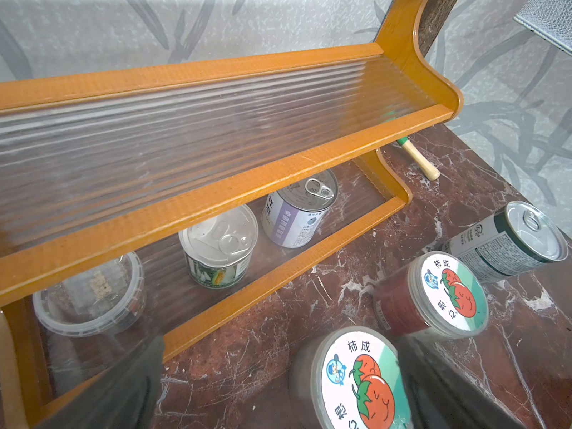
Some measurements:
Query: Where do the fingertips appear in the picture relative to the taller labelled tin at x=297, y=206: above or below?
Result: below
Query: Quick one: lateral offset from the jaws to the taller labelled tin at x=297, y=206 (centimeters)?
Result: 2.0 cm right
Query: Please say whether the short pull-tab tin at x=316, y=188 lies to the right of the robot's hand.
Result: yes
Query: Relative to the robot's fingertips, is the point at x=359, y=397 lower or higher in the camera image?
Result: lower
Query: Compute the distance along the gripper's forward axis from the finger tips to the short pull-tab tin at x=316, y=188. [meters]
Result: 0.187 m
